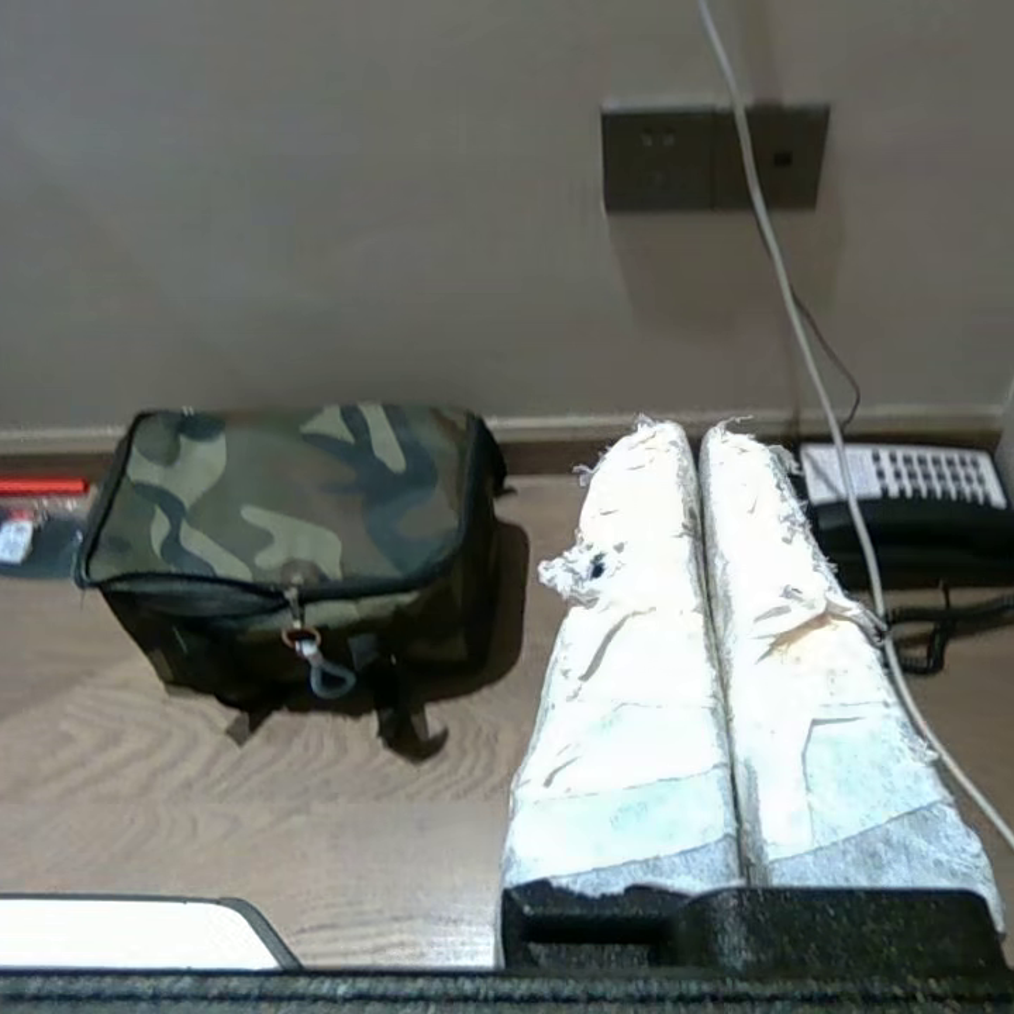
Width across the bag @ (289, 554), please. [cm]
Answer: Approx. 35.0 cm
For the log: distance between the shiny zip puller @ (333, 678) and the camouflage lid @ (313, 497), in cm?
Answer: Approx. 16.2 cm
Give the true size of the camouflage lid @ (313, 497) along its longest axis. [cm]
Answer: Approx. 32.1 cm
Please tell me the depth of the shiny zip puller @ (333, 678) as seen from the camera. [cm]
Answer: Approx. 80.2 cm
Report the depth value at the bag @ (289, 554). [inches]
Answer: Approx. 29.2 in
